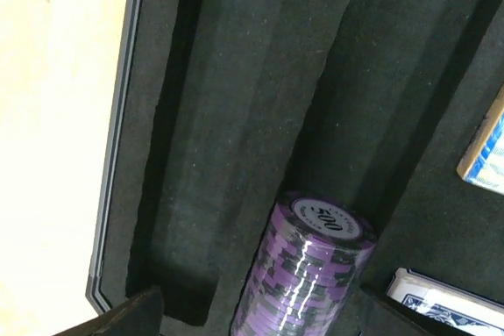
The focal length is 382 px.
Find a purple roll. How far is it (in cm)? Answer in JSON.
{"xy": [303, 284], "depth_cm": 13.3}
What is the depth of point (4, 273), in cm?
25.5
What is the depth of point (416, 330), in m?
0.093
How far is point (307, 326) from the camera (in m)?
0.141
